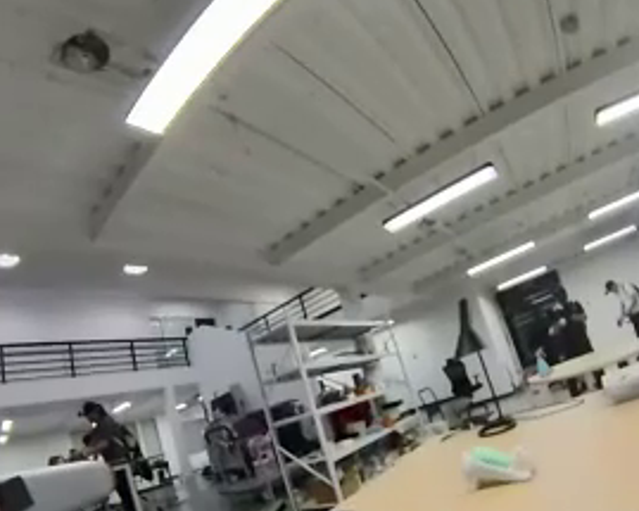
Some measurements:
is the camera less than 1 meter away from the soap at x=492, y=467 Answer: Yes
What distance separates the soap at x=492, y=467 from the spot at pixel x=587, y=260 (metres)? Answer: 5.74 meters
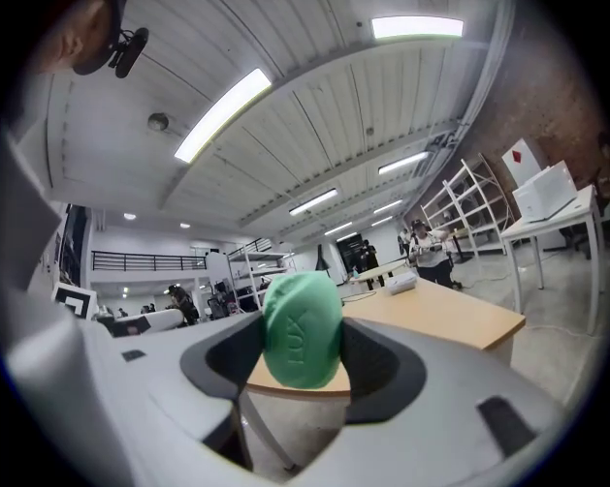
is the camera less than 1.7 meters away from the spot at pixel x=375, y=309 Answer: Yes
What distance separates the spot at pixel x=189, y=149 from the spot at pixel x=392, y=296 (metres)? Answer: 2.18 meters
